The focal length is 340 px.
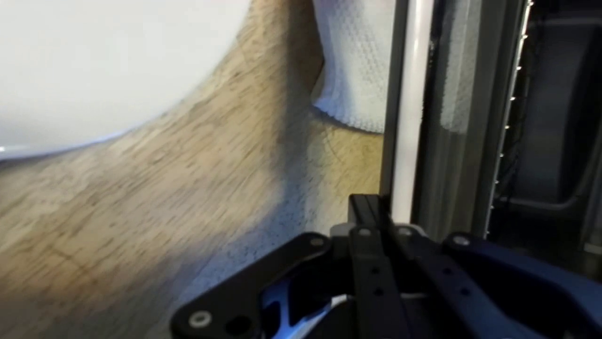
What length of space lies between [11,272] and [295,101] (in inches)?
5.20

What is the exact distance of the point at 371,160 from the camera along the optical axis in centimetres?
27.8

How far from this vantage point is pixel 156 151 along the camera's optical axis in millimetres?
122

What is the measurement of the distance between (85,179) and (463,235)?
12.5 centimetres

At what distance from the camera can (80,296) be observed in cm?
10.9

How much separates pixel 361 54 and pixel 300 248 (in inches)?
5.36

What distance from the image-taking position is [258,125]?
163 mm

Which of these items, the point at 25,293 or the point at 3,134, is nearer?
the point at 3,134

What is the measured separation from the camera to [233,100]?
5.79 inches

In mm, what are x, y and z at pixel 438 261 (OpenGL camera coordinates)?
(40, -26, -101)

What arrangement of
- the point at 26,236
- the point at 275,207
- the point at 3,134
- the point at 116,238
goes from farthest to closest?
1. the point at 275,207
2. the point at 116,238
3. the point at 26,236
4. the point at 3,134

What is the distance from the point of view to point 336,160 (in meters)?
0.230

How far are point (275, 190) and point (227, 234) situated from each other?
0.119ft

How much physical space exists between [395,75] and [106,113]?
0.106 metres

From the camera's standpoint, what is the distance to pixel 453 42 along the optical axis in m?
0.137

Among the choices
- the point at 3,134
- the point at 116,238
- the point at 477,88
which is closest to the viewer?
the point at 3,134

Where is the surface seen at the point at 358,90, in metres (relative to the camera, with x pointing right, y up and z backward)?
(0.034, 0.050, -0.213)

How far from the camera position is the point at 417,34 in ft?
0.433

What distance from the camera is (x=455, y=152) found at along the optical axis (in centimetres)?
14.9

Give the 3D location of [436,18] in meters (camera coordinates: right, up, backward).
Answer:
(0.052, 0.060, -0.135)

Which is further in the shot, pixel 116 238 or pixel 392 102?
pixel 392 102

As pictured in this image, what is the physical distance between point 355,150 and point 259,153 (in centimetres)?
10.3

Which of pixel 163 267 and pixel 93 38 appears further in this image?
pixel 163 267
